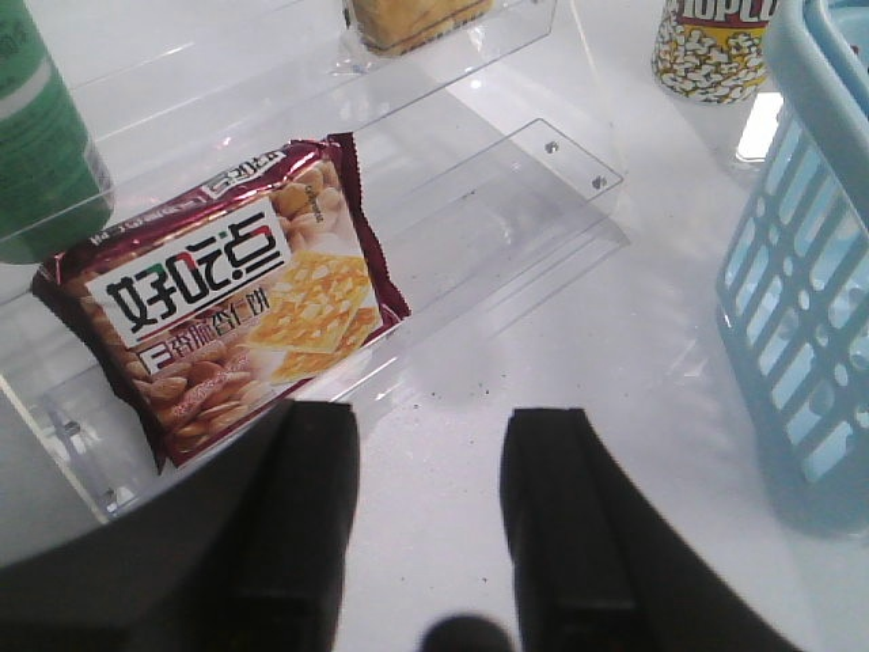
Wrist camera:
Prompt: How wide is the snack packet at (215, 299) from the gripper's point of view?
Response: About 13.3 cm.

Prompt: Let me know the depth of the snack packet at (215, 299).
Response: 29.0 cm, roughly.

